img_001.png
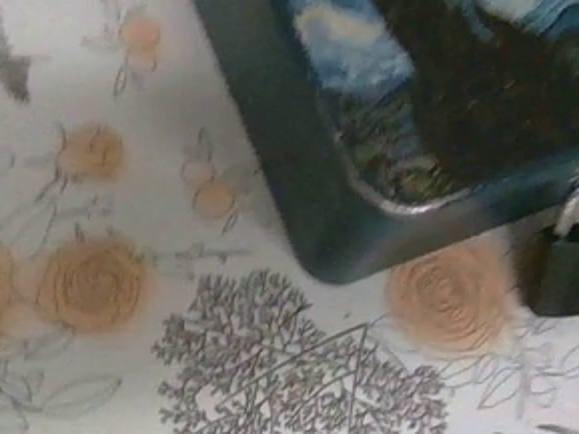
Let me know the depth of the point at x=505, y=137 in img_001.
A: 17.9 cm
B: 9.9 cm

A: 17.9 cm

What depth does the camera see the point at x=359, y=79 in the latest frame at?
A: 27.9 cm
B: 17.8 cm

B: 17.8 cm

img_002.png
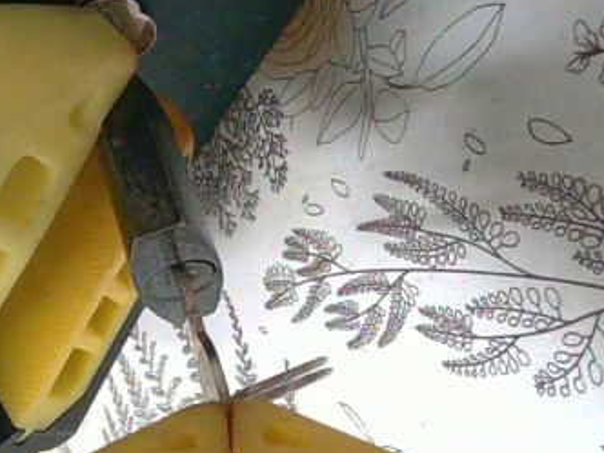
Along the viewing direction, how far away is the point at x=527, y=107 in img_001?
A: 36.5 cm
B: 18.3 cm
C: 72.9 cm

B: 18.3 cm

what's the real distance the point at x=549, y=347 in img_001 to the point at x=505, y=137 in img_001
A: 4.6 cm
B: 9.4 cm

B: 9.4 cm

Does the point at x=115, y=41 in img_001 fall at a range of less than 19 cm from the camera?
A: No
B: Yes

A: No

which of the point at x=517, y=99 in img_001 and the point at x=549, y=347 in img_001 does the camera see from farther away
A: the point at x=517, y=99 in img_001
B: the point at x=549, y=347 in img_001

B: the point at x=549, y=347 in img_001

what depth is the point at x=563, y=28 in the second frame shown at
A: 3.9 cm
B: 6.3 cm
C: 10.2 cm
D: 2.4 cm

C: 10.2 cm

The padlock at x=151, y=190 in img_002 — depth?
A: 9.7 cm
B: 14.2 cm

A: 9.7 cm

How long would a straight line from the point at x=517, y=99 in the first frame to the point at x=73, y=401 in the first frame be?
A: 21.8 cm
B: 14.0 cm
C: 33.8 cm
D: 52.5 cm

B: 14.0 cm

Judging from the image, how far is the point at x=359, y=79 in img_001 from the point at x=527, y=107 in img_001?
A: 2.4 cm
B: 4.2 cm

B: 4.2 cm

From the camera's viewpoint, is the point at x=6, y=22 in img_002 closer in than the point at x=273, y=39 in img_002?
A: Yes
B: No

A: Yes

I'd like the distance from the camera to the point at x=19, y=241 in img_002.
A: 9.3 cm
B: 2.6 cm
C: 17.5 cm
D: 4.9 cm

A: 9.3 cm

